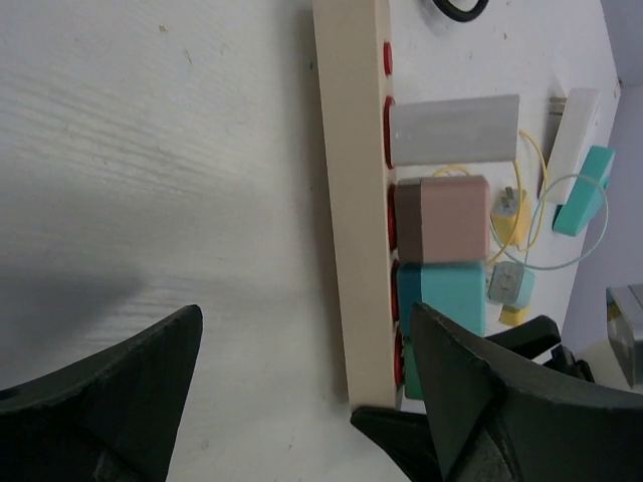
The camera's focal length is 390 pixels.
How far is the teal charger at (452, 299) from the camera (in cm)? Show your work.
Real size: about 4.3 cm
Opposite edges: (398, 299), (484, 299)
Size in pixels = 484 - 398 = 86 px
Distance from the camera = focal length * real size / size in pixels = 390 * 4.3 / 86 = 19.5 cm
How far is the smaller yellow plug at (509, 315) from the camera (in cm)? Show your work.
Real size: about 3.0 cm
Opposite edges: (500, 315), (525, 317)
Size in pixels = sqrt((525 - 500)^2 + (317 - 315)^2) = 25 px
Distance from the camera = focal length * real size / size in pixels = 390 * 3.0 / 25 = 46.8 cm
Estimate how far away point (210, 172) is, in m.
0.172
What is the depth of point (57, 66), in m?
0.127
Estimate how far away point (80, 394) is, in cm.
7.4
